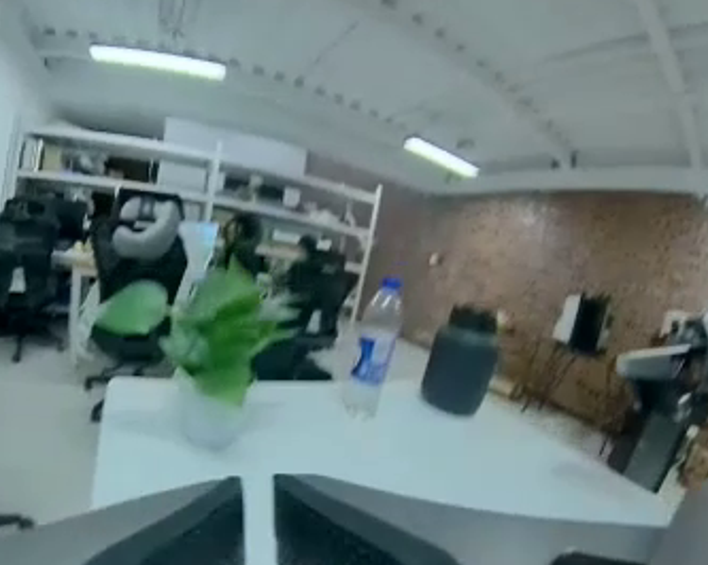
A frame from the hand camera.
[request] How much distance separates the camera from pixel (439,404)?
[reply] About 26 inches
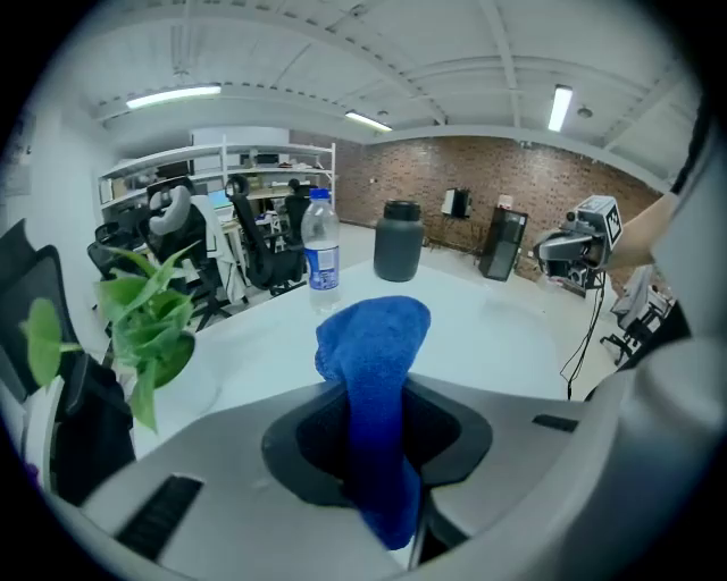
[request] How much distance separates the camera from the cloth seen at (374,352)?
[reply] About 4 inches
